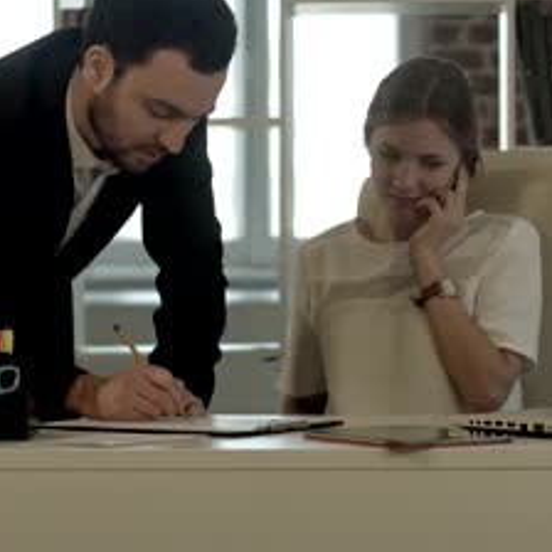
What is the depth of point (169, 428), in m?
2.258
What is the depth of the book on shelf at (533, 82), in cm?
433.6
